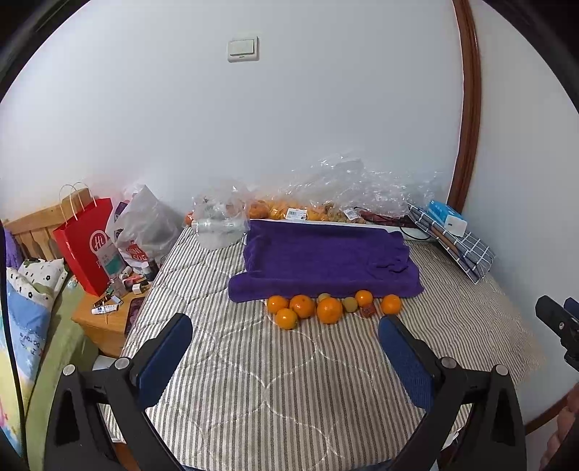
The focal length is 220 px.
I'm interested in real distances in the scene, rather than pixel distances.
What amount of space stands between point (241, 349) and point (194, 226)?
0.359m

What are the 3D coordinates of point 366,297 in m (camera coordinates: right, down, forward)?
(0.141, 0.084, 0.375)

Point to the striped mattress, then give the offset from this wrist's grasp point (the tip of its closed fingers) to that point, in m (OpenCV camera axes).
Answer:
(252, 381), offset (-0.048, 0.146, 0.138)

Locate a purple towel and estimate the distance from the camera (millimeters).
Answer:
[322,261], 487 millimeters

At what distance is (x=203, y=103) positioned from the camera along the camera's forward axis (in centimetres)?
51.9

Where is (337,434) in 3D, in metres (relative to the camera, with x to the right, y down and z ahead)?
(0.063, 0.230, 0.203)

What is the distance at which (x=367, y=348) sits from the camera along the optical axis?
0.311 m

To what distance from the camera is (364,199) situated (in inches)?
25.00

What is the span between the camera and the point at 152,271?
60.9 cm

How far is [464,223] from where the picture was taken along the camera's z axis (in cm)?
52.2

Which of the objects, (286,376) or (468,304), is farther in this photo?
(468,304)

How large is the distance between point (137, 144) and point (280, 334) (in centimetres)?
72.0

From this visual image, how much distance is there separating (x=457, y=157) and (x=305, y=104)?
2.025ft

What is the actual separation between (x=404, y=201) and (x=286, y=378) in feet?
1.923

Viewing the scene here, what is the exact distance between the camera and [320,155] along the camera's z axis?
634mm

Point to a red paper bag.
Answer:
(86, 242)

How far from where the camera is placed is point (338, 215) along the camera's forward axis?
2.028ft

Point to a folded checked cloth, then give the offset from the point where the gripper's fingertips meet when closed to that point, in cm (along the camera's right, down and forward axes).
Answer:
(459, 247), offset (45.4, -4.4, 32.6)

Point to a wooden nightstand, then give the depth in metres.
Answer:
(105,326), 0.473 metres

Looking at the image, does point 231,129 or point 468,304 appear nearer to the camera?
point 468,304

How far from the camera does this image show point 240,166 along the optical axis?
637 mm

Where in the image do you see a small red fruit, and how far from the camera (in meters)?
(368, 311), 0.360 meters

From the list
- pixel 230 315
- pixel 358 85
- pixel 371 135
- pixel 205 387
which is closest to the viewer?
pixel 205 387
